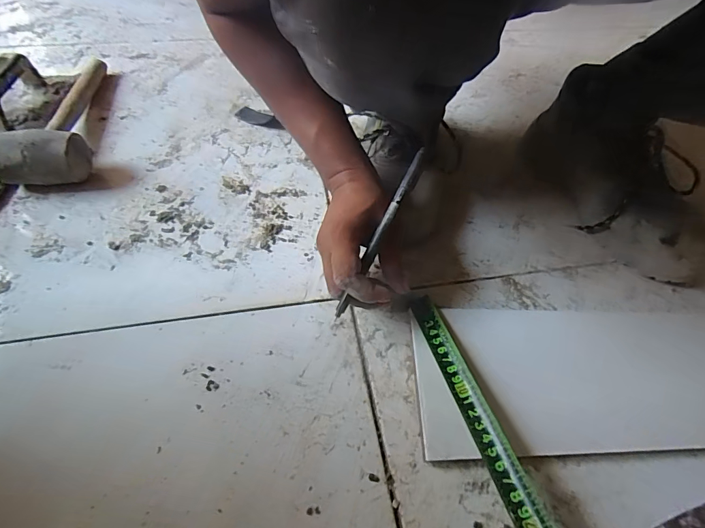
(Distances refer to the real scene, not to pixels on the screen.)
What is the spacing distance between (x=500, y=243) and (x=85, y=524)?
45.3 centimetres

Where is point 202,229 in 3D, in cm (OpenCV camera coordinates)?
(-17.1, -3.9, 45.2)

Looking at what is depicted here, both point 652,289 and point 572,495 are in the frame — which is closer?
point 572,495

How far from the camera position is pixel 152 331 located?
37.3cm

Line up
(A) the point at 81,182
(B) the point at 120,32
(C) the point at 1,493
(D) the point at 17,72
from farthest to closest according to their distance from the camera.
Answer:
(B) the point at 120,32
(D) the point at 17,72
(A) the point at 81,182
(C) the point at 1,493

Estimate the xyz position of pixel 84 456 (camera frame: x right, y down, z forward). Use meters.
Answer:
(-0.207, 0.149, 0.308)

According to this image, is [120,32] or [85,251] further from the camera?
[120,32]

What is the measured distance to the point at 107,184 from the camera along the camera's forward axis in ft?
1.637

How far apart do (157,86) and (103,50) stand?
0.169 meters

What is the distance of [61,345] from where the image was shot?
1.185 ft

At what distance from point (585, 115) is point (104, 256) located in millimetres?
565

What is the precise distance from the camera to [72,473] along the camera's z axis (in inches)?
11.90

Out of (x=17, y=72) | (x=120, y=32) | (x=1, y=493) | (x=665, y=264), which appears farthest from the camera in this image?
(x=120, y=32)

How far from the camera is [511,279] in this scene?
43.2cm

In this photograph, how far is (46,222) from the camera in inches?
17.70

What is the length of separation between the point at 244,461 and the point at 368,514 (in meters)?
0.102

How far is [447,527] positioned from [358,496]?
0.066 metres

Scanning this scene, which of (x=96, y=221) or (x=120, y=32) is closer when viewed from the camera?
(x=96, y=221)

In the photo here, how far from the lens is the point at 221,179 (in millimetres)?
508

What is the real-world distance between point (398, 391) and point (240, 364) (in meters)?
0.142

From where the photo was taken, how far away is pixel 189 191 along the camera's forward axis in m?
0.491

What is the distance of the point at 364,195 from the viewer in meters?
0.350

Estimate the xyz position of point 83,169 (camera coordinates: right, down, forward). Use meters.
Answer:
(-0.322, -0.113, 0.472)
